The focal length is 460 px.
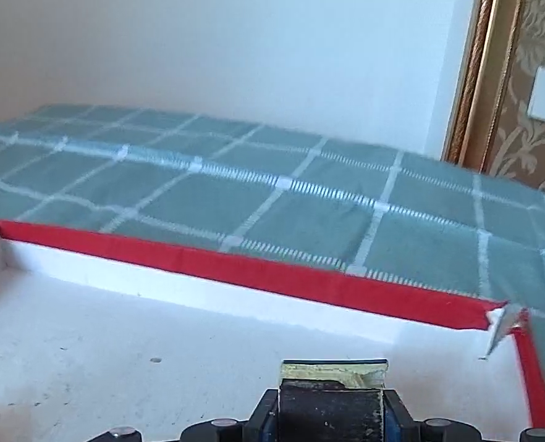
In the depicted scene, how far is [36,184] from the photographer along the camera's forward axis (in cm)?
40.3

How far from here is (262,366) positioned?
0.21 m

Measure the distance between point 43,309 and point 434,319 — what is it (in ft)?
0.71

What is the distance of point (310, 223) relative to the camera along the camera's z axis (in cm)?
35.8

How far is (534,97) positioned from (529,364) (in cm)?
63.4

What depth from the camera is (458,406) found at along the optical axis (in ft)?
0.64

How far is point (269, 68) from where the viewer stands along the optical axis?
0.78m

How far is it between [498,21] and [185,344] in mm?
665

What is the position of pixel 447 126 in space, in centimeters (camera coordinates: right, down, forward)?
(27.8, -16.1, 70.5)

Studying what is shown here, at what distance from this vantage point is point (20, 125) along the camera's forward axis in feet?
1.88

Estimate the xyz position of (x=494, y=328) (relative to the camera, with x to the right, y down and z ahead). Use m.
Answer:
(0.115, 0.054, 0.217)

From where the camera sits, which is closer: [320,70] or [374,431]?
[374,431]

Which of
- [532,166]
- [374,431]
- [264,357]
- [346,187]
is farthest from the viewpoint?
[532,166]

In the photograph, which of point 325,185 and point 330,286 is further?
point 325,185

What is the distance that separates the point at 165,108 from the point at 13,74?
34.7 cm

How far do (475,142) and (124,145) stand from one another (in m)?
0.54

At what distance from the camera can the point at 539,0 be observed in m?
0.59

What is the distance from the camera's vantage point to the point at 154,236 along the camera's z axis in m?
0.33

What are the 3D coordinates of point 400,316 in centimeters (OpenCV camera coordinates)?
(6.5, 4.8, 22.7)

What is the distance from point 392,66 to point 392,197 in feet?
1.43

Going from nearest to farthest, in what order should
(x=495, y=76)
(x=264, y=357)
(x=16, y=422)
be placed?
(x=16, y=422), (x=264, y=357), (x=495, y=76)

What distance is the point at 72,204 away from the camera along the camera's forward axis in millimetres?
366

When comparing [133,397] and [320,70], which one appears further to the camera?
[320,70]
